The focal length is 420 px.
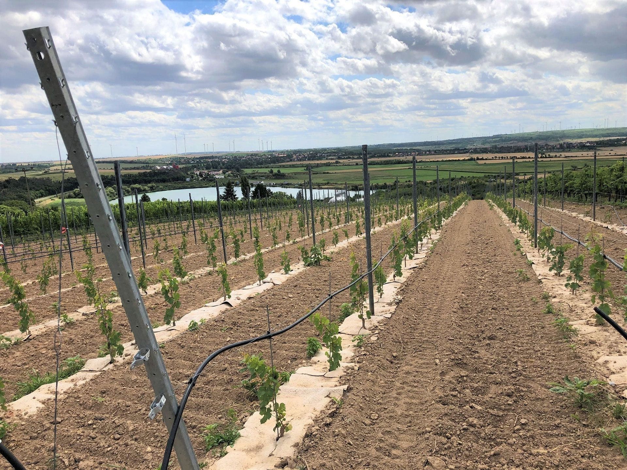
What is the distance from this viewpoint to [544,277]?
870 centimetres

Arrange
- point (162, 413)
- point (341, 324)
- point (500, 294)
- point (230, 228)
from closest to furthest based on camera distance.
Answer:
point (162, 413)
point (341, 324)
point (500, 294)
point (230, 228)

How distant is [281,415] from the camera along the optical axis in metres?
3.76

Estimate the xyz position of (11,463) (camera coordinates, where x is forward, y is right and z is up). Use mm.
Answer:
(1736, -1243, -940)

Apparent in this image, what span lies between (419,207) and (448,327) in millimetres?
20953

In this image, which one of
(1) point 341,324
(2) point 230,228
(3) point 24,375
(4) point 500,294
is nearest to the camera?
(3) point 24,375

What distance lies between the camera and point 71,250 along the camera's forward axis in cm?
1198

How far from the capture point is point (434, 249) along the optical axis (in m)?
13.4

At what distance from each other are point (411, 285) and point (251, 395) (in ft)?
17.0

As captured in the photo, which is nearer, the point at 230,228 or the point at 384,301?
the point at 384,301

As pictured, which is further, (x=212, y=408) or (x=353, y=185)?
(x=353, y=185)

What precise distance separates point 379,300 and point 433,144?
55677 mm

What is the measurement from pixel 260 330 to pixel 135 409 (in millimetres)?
2399

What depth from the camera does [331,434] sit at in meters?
3.75

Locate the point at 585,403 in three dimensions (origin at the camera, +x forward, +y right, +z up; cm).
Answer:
(390, 252, -156)

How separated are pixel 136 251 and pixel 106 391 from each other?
12438mm

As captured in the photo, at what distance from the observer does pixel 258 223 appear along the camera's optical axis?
25.4m

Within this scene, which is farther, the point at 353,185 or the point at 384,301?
the point at 353,185

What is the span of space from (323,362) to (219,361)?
4.41ft

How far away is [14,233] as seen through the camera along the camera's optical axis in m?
23.8

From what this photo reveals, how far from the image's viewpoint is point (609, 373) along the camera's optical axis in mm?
4414

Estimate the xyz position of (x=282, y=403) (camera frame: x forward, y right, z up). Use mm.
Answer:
(3693, -270, -1476)

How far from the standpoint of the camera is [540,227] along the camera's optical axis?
55.4ft
